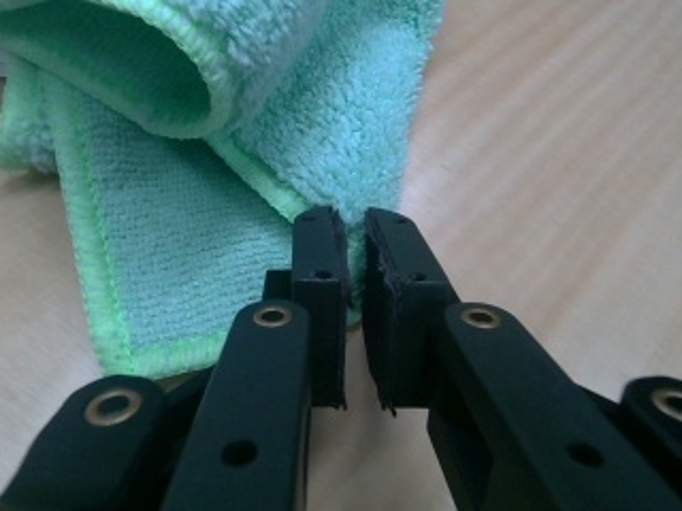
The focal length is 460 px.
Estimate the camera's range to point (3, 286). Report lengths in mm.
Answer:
97 millimetres.
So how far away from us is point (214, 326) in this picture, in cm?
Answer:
9.4 centimetres.
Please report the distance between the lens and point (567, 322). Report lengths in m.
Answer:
0.123 metres.
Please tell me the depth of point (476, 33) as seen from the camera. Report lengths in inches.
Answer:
6.6 inches.
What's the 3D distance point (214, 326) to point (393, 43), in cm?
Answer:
10.2 centimetres.
